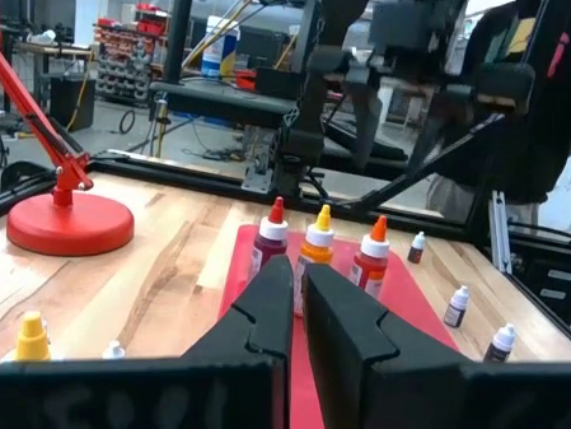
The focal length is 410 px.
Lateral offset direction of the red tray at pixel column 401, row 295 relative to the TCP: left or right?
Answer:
Right
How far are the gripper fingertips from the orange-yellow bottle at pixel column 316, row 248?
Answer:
Approx. 317 millimeters
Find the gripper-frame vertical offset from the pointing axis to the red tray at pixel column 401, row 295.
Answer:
205 millimeters down
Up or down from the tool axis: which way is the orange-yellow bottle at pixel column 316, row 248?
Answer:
Down
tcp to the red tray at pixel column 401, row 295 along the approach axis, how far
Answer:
Approx. 312 millimeters
